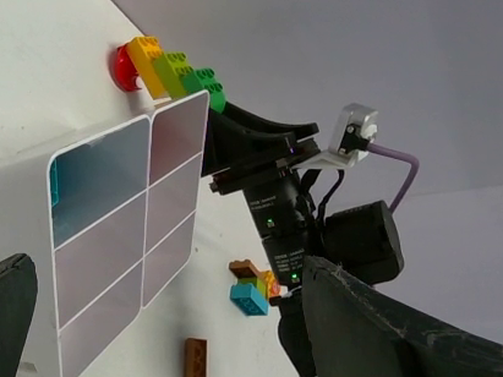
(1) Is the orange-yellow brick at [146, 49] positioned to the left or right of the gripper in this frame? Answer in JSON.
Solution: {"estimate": "left"}
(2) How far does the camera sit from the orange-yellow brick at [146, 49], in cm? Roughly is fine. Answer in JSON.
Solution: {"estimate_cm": 49}
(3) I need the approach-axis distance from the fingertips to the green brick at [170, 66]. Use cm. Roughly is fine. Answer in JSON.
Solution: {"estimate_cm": 33}
